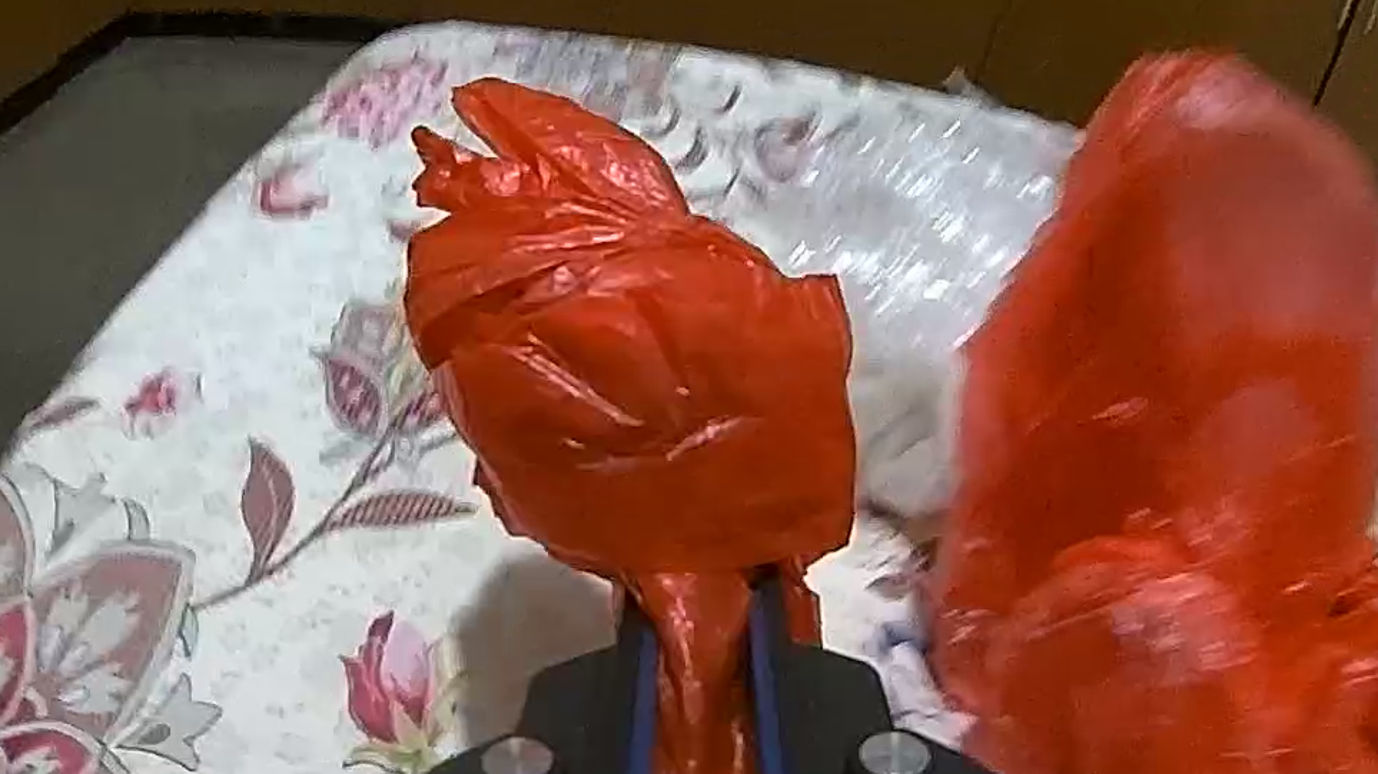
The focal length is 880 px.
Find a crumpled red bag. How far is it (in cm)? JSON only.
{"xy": [630, 374], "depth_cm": 10.4}
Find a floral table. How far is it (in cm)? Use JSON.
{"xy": [37, 671], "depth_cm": 16.3}
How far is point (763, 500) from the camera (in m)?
0.11
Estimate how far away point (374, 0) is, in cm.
156.8
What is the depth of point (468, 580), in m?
0.21
